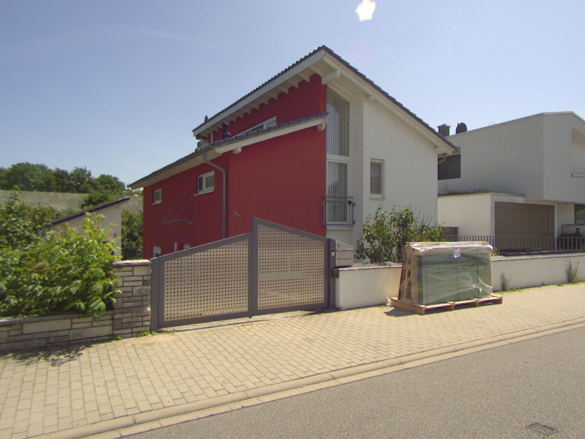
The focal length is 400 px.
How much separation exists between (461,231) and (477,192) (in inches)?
77.0

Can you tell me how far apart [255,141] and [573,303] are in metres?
8.36

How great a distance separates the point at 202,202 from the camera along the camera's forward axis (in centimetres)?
1245

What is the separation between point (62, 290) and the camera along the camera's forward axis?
505 cm

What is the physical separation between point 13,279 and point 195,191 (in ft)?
26.9

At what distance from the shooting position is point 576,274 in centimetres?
1217

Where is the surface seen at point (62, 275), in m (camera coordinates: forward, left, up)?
(5.23, 3.05, -0.71)

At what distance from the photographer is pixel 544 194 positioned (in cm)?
1932

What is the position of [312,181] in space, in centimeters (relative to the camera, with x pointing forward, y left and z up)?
(1231, -60, 115)

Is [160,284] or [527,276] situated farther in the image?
[527,276]

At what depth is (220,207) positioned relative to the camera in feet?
36.7

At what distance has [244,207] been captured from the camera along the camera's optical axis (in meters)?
11.0

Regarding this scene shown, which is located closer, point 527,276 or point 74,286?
point 74,286

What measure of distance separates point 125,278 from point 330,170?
912 centimetres

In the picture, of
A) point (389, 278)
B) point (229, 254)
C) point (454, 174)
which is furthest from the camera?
point (454, 174)

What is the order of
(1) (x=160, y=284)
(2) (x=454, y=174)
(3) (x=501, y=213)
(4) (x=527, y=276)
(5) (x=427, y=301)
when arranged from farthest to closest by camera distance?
1. (2) (x=454, y=174)
2. (3) (x=501, y=213)
3. (4) (x=527, y=276)
4. (5) (x=427, y=301)
5. (1) (x=160, y=284)

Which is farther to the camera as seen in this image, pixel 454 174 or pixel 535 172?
pixel 454 174

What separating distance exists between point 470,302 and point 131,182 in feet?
52.7

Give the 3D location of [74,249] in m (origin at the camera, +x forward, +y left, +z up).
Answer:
(5.53, 3.05, -0.40)

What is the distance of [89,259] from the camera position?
5095 mm

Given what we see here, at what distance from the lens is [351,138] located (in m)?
13.0

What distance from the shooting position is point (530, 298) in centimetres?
854

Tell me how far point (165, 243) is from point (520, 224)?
1684 cm
